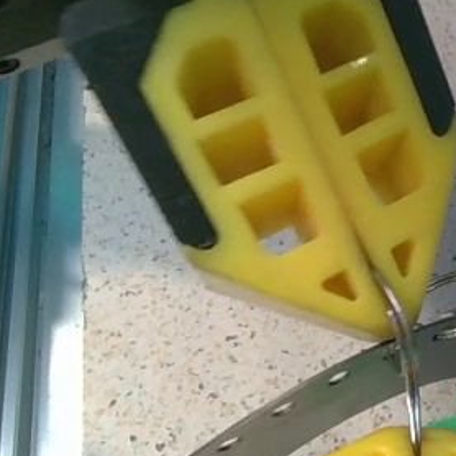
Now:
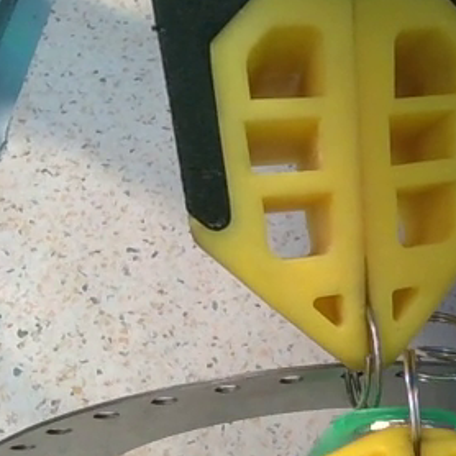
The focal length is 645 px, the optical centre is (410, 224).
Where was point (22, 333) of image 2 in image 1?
[160, 447]
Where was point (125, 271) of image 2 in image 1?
[231, 359]
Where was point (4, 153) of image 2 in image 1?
[87, 290]
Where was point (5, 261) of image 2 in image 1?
[122, 386]
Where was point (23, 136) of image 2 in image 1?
[99, 269]
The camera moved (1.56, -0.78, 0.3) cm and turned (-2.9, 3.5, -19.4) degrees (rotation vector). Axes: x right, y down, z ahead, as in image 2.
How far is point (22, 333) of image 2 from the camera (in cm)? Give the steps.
Same point in image 1: (160, 447)
Lens distortion: too large to triangulate
Depth by eye: about 26.9 cm
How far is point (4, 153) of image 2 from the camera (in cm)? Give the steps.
Same point in image 1: (87, 290)
Lens distortion: too large to triangulate
Depth by eye: about 30.5 cm
